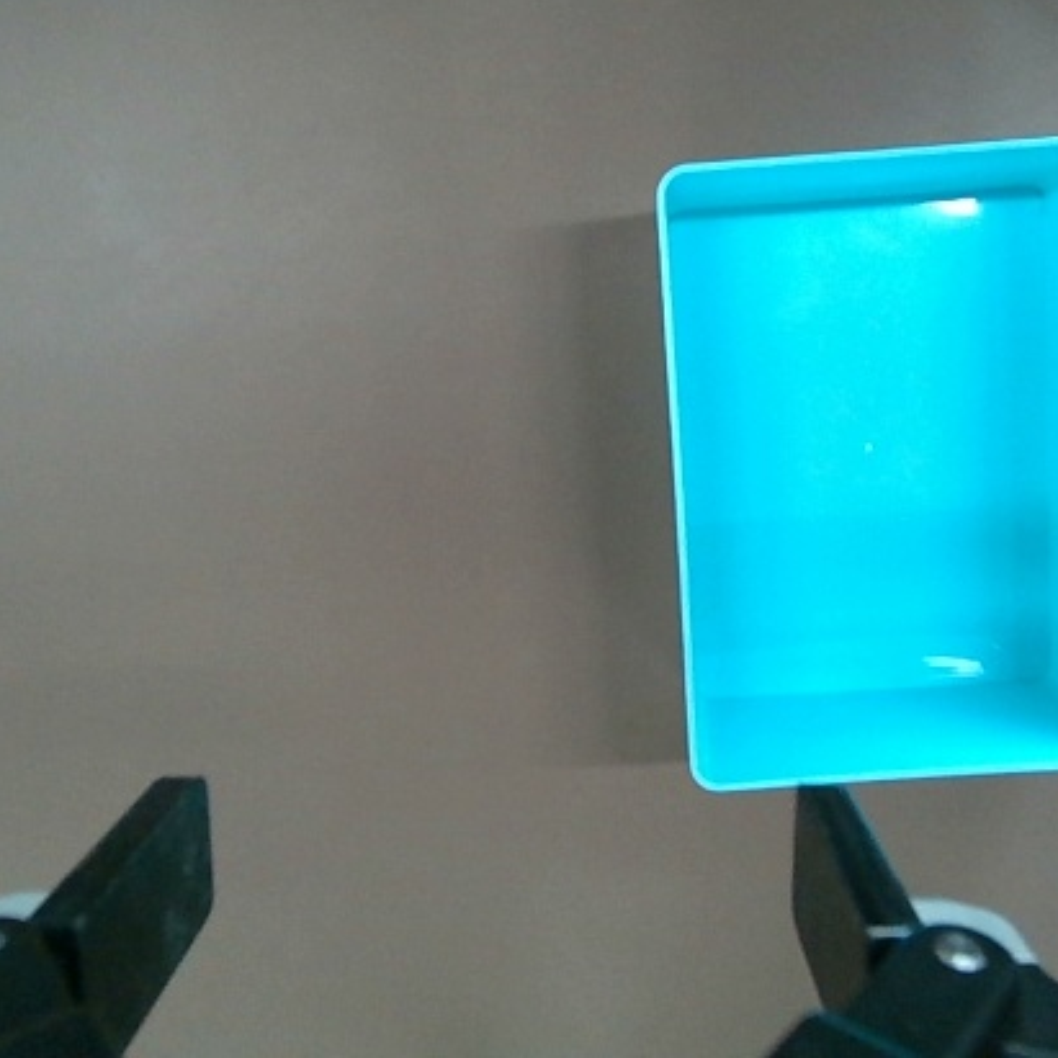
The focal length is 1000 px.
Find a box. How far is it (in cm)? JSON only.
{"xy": [912, 459], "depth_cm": 59.6}
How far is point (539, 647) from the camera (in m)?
0.62
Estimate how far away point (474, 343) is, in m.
0.59
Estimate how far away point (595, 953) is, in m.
0.64
